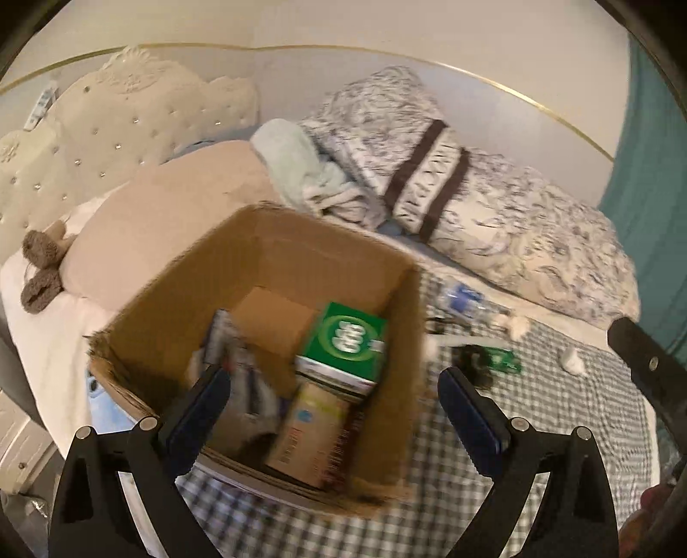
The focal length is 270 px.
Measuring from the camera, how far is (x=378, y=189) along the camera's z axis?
0.530 meters

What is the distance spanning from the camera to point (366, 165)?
0.529 metres

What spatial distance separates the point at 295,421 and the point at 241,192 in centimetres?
43.3

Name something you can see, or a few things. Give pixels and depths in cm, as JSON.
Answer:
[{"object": "open brown cardboard box", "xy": [378, 262], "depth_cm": 32.1}, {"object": "green carton", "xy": [350, 337], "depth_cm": 27.4}]

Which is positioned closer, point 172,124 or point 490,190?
point 490,190

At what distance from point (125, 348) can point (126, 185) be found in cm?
40.9

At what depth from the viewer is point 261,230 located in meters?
0.342

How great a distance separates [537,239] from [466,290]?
278 millimetres

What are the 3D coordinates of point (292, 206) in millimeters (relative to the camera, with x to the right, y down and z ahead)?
(-114, -166, 580)

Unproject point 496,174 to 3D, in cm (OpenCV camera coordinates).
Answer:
(42.6, -29.6, 60.8)

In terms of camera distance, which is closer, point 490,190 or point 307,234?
point 307,234

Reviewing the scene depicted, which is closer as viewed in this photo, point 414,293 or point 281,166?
point 414,293

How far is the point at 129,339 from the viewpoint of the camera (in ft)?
0.510

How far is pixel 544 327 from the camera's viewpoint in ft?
1.562

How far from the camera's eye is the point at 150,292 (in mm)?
177

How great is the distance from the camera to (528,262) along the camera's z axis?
49.5cm

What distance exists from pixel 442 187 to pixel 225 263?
0.437 metres

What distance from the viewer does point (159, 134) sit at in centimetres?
77.3
